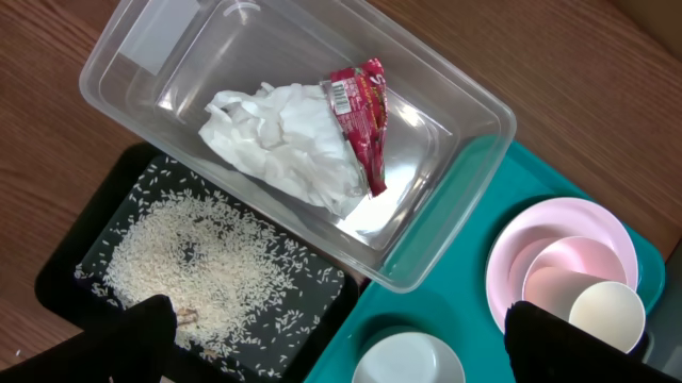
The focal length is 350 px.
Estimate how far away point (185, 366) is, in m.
0.372
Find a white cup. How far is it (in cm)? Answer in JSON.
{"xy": [607, 313], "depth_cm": 31.9}
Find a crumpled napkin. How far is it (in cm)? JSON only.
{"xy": [282, 144], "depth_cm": 34.4}
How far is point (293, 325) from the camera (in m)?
0.385
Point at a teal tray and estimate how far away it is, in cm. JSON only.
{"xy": [448, 287], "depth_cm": 40.1}
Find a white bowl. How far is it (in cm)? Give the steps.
Pixel: (410, 363)
Edge pixels: (361, 357), (458, 357)
Apparent size = 458 - 361 = 97 px
Real size ≈ 10.7 cm
Distance = focal length * real size / apparent size = 350 * 10.7 / 97 = 38.6 cm
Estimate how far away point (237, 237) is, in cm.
37.5
